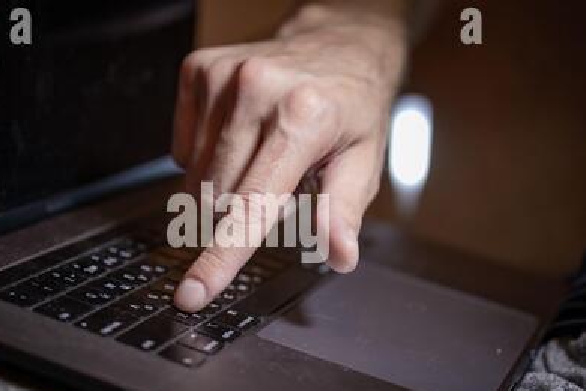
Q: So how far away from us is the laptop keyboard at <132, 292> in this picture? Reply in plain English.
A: Maybe 53.4 cm.
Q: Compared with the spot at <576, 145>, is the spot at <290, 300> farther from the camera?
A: nope
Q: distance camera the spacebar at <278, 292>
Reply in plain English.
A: It's roughly 57.3 cm from the lens.
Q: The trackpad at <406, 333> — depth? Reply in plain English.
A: Roughly 56.0 cm from the viewpoint.
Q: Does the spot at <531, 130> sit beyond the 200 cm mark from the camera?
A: nope
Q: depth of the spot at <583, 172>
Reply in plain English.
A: About 82.2 cm from the camera.
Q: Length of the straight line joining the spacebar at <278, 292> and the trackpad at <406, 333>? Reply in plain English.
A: 6.4 cm or so.
